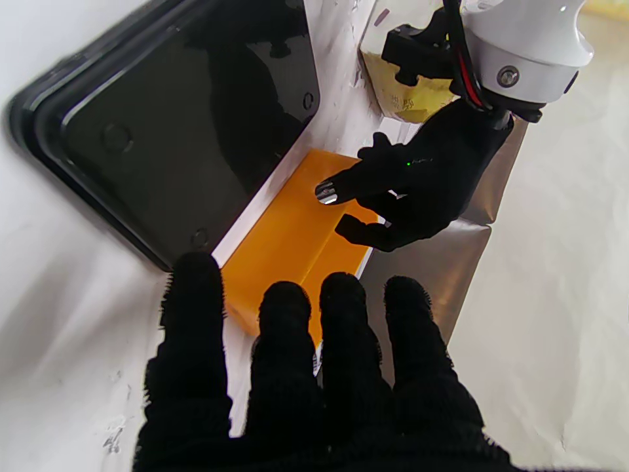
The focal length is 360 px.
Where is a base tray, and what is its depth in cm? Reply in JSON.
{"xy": [183, 131], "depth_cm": 15.9}
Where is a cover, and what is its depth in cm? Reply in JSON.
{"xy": [289, 242], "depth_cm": 26.2}
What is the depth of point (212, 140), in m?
0.18
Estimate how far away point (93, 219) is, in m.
0.15
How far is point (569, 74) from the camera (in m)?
0.20
